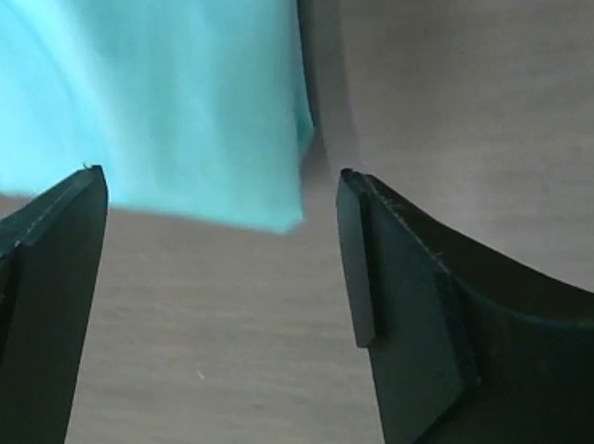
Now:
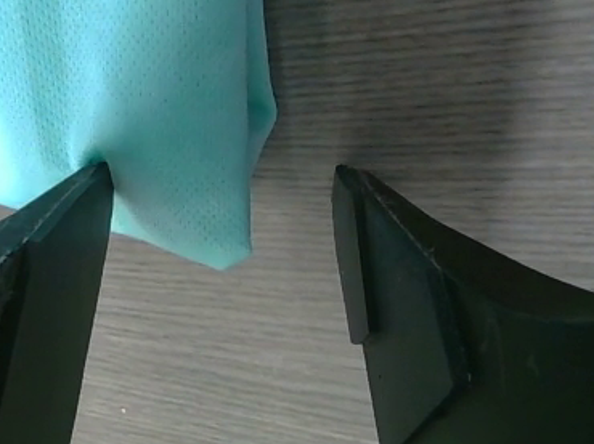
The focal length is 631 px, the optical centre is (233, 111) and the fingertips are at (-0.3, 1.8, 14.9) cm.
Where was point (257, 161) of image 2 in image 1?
[303, 160]
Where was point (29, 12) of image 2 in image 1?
[154, 67]
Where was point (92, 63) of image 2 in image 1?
[191, 95]
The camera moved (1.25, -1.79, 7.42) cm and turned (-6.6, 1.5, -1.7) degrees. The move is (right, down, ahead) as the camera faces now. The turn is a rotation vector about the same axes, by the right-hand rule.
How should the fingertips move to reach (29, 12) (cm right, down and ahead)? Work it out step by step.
Same point in image 1: (154, 67)
Lens distortion: small
With the camera's turn undone = (154, 67) rotated by (6.6, -1.5, 1.7) degrees = (138, -10)
Parallax in x = 138 - 29 = 109 px
Pixels from centre = 138 - 233 = -95 px
Depth = (focal length * move right - pixels from centre * move ahead) / parallax = (631 * 1.25 - (-95) * 7.42) / 109 = (788.75 - (-704.9)) / 109 = 1493.65 / 109 = 13.7 cm
Right of the camera = (x - centre x) * depth / focal length = (29 - 233) * 13.7 / 631 = -4.4 cm
Down from the camera = (y - centre y) * depth / focal length = (12 - 111) * 13.7 / 631 = -2.1 cm
Offset = (right, down, depth) - fingertips = (-4.4, -2.1, 13.7) - (-0.3, 1.8, 14.9) = (-4.1, -3.9, -1.2) cm
Between the fingers? no
